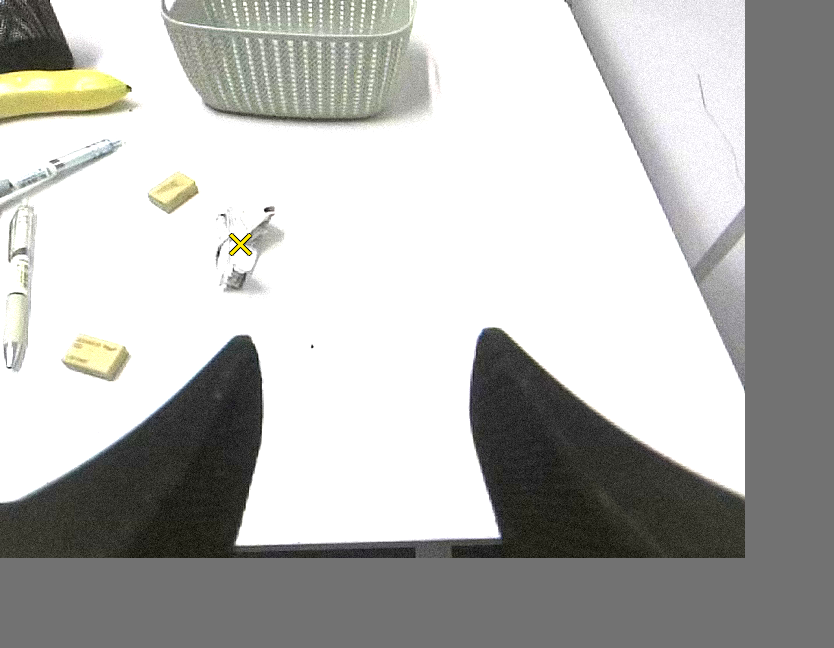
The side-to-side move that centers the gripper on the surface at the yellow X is 8.3 centimetres left.
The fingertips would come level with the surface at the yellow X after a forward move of 25.9 centimetres.
